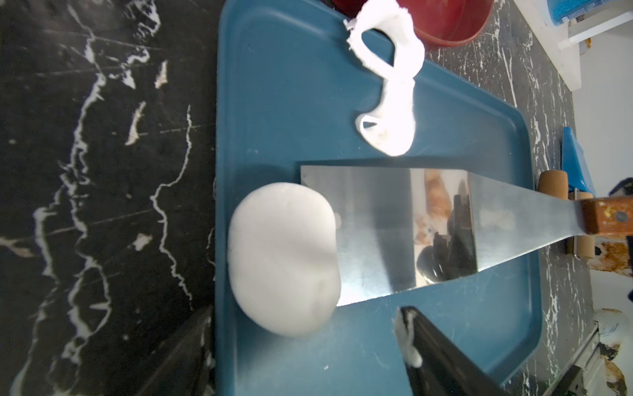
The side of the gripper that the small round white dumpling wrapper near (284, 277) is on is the left.
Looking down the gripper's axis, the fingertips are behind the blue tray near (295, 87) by 0.079 metres.
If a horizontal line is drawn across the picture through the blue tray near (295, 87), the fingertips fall below it.
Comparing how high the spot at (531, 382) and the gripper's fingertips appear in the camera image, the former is lower.
